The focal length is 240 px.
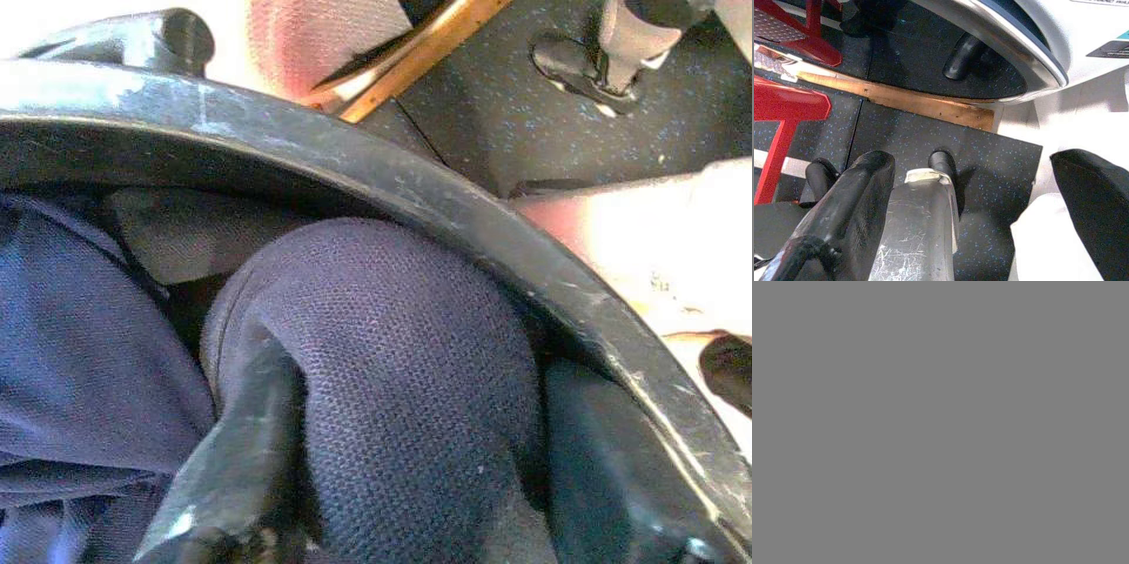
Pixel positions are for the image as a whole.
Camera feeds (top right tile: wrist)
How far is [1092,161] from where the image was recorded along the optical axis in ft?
0.26

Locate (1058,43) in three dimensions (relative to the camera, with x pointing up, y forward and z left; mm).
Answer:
(68, 169, -84)

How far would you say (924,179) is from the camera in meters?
0.28

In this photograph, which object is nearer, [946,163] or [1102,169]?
[1102,169]

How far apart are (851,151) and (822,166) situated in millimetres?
79

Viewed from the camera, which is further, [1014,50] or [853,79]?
[853,79]

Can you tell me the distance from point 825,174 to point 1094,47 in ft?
1.93

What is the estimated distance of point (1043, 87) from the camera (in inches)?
8.74

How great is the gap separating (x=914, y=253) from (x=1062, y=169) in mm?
85

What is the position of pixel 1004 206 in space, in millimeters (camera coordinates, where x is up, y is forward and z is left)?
(-180, 616, -162)

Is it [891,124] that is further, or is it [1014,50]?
[891,124]

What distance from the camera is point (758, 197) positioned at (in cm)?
46.4

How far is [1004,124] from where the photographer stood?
2.328 ft

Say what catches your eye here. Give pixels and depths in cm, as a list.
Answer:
- metal leg (920,216): 16.2 cm

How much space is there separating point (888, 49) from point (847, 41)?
0.296ft

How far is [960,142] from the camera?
611 millimetres

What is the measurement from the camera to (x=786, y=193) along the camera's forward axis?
0.61m

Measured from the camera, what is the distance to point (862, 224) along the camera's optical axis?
0.06 metres
